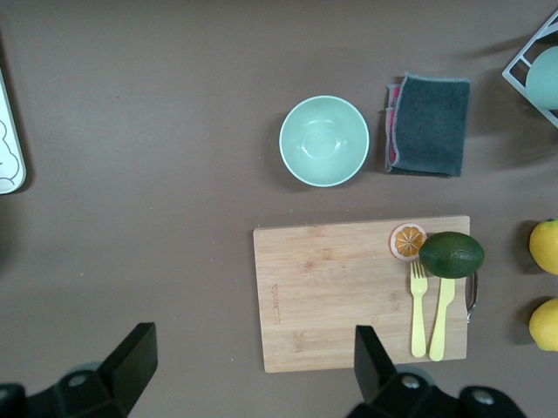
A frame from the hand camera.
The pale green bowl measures 11.8 centimeters across.
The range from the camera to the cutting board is 51.8 centimeters.
